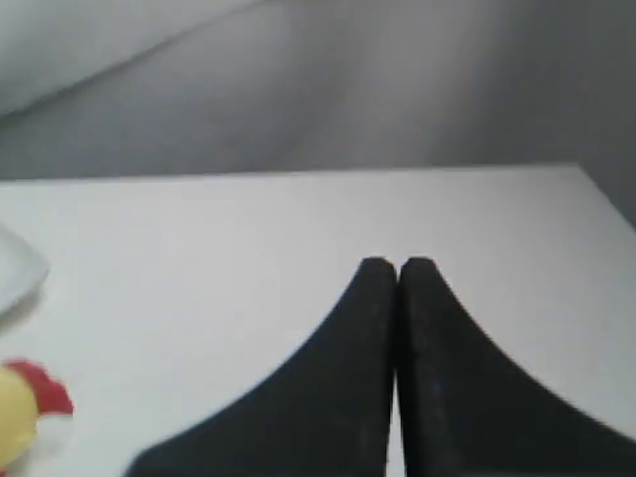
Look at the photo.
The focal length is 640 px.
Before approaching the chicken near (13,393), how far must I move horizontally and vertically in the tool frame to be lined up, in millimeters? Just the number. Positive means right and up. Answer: -190, -153
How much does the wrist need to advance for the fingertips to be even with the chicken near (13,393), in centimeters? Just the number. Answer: 16.7
